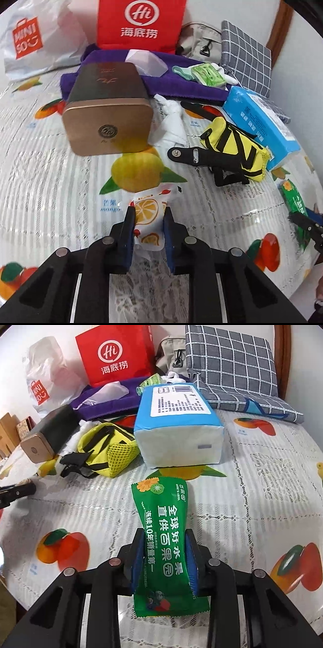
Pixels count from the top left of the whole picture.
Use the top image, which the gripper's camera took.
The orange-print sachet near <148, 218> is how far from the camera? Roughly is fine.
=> 11 cm
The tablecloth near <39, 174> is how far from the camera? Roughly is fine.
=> 12 cm
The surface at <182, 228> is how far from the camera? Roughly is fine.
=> 9 cm
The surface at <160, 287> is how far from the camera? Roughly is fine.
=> 9 cm
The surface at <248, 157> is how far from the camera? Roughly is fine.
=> 19 cm
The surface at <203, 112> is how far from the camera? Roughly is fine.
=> 24 cm
